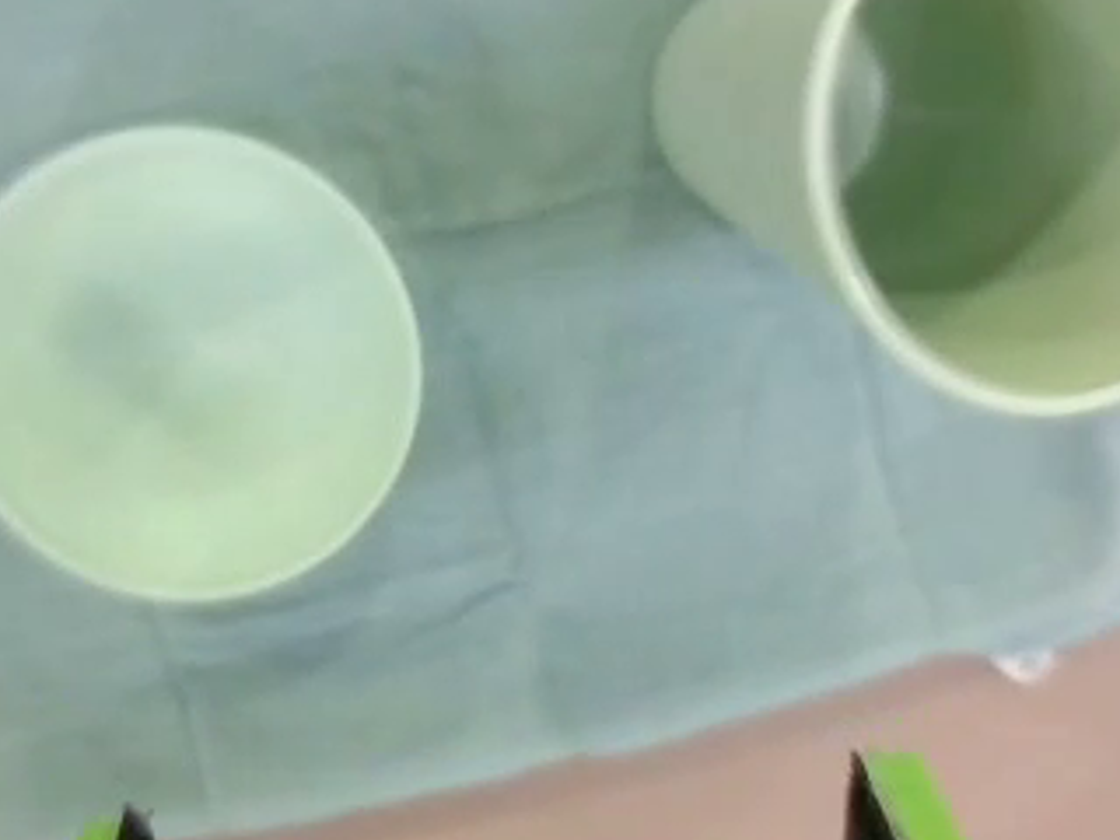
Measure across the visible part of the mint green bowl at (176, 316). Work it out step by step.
True size ≈ 11.7 cm
Edge pixels: (178, 127), (178, 600)
Apparent size = 600 - 127 = 473 px
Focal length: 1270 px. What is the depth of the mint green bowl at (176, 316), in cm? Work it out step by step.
Distance from the camera = focal length × true size / apparent size = 1270 × 11.7 / 473 = 31.4 cm
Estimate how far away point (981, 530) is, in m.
0.379
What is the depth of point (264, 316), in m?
0.315
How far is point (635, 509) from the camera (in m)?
0.367
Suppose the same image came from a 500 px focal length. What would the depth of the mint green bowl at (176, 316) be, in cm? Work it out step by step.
Distance from the camera = focal length × true size / apparent size = 500 × 11.7 / 473 = 12.4 cm
